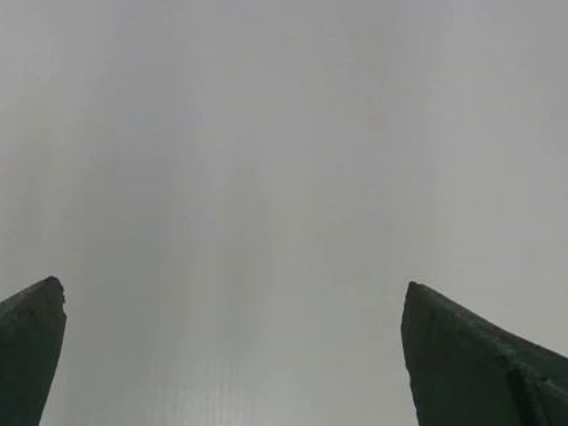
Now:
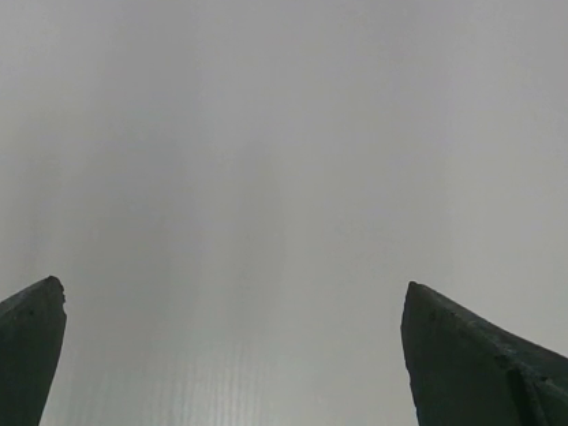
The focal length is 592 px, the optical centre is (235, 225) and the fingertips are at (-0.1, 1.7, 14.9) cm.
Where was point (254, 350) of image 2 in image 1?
[245, 355]
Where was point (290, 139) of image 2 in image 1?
[279, 151]
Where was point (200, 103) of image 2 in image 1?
[189, 115]
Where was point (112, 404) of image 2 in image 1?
[107, 409]
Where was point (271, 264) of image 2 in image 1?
[262, 271]
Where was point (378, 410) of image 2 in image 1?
[369, 413]
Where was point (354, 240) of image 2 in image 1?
[344, 247]
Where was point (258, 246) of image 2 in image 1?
[249, 253]
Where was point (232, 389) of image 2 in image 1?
[224, 394]
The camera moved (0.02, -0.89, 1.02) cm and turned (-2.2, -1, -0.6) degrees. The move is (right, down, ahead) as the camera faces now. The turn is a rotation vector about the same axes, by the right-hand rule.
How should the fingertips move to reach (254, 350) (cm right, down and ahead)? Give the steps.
Match in image 1: (245, 355)
Lens distortion: small
Without the rotation = (245, 355) rotated by (2.2, 1, 0.6) degrees = (254, 332)
Shift in y = 332 - 350 = -18 px
Pixels from centre = 332 - 225 = 107 px
Depth = (focal length · move down - pixels from centre · move ahead) / shift = (592 · (-0.89) - 107 · 1.02) / (-18) = (-526.88 - 109.14) / (-18) = -636.02 / (-18) = 35.3 cm
Right of the camera = (x - centre x) · depth / focal length = (254 - 235) · 35.3 / 592 = 1.1 cm
Down from the camera = (y - centre y) · depth / focal length = (350 - 225) · 35.3 / 592 = 7.5 cm
From the fingertips = (right, down, depth) - fingertips = (1.1, 7.5, 35.3) - (-0.1, 1.7, 14.9) = (1.2, 5.8, 20.4) cm
Between the fingers? no
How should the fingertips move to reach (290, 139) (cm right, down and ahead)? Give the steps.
Match in image 1: (279, 151)
Lens distortion: small
Without the rotation = (279, 151) rotated by (2.2, 1, 0.6) degrees = (291, 128)
Shift in y = 128 - 139 = -11 px
Pixels from centre = 128 - 225 = -97 px
Depth = (focal length · move down - pixels from centre · move ahead) / shift = (592 · (-0.89) - (-97) · 1.02) / (-11) = (-526.88 - (-98.94)) / (-11) = -427.94 / (-11) = 38.9 cm
Right of the camera = (x - centre x) · depth / focal length = (290 - 235) · 38.9 / 592 = 3.6 cm
Down from the camera = (y - centre y) · depth / focal length = (139 - 225) · 38.9 / 592 = -5.7 cm
From the fingertips = (right, down, depth) - fingertips = (3.6, -5.7, 38.9) - (-0.1, 1.7, 14.9) = (3.7, -7.4, 24.0) cm
Between the fingers? no
